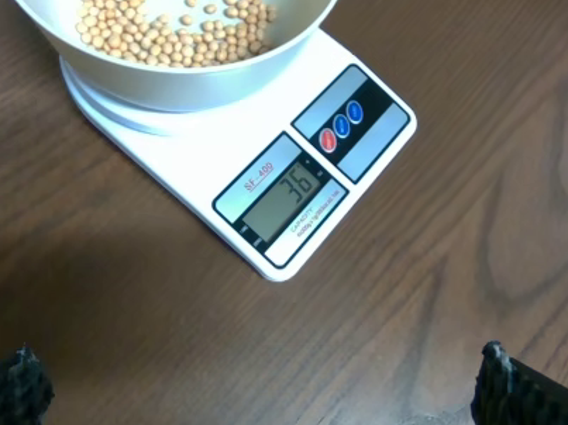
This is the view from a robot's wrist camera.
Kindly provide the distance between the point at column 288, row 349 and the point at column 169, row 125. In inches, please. approx. 6 in
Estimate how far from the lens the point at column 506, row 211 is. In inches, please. approx. 12 in
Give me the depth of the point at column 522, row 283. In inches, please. approx. 12 in
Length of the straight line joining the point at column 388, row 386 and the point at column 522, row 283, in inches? approx. 4 in
